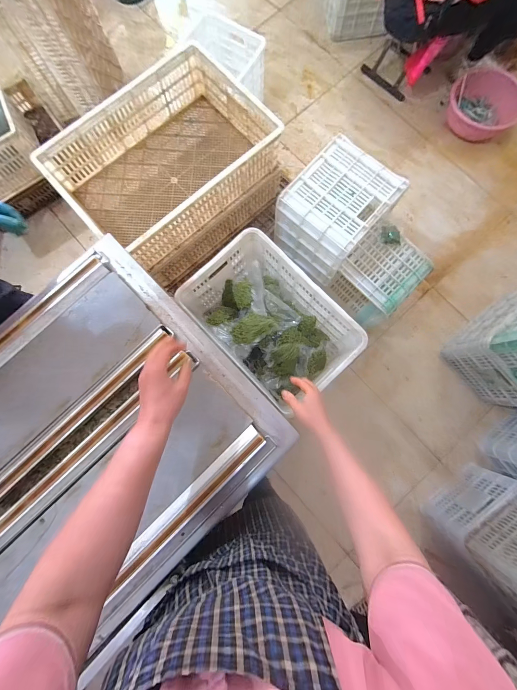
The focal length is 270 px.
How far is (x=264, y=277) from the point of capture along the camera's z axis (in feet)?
3.356

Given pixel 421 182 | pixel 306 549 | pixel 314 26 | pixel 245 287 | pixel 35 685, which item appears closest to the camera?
pixel 35 685

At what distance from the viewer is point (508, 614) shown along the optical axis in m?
1.135

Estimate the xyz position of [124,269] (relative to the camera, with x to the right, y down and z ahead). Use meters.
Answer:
(-0.299, -0.169, 0.610)

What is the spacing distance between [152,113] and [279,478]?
1.525 metres

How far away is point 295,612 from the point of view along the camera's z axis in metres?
0.256

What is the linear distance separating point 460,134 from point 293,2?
121.0 cm

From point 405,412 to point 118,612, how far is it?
1.287 m

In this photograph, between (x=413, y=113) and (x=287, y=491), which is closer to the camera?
(x=287, y=491)

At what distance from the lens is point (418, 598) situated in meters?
0.265

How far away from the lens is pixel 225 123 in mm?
1034

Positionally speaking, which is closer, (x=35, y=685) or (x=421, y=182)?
(x=35, y=685)

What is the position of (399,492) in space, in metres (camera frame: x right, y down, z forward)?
(0.639, 0.671, 1.243)

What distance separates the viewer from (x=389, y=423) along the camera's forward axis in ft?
4.205

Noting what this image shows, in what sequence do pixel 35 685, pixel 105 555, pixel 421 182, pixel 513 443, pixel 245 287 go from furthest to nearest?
pixel 421 182, pixel 513 443, pixel 245 287, pixel 105 555, pixel 35 685

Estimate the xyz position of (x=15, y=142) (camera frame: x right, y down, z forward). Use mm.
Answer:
(-926, -774, 1042)

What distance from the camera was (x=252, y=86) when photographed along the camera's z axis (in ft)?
4.375

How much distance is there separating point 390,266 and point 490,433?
91.3cm

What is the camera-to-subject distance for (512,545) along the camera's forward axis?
857mm

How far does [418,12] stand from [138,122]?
1.253 metres

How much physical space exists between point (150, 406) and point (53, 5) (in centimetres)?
164.1

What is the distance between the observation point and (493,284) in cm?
134.8

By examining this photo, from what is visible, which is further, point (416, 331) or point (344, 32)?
point (344, 32)
